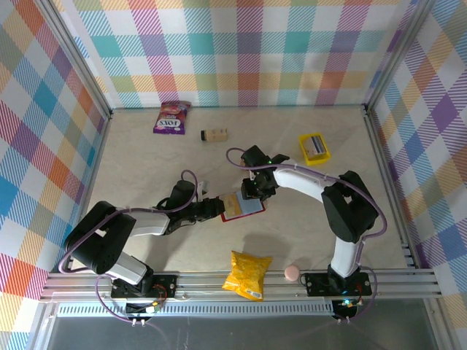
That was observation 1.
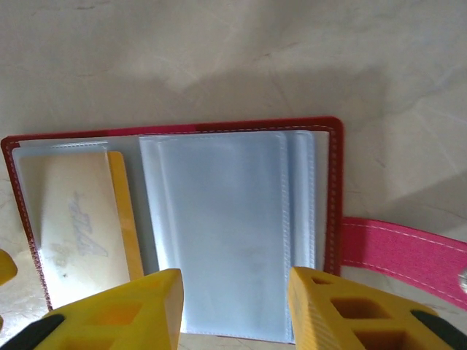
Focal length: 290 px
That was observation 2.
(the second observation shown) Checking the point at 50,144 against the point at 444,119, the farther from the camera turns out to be the point at 50,144.
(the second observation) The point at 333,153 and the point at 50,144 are 0.12 meters apart.
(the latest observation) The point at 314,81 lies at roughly 0.11 meters from the camera.
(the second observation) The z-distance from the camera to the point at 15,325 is 0.18 meters.
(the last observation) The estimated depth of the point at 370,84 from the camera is 0.10 meters.
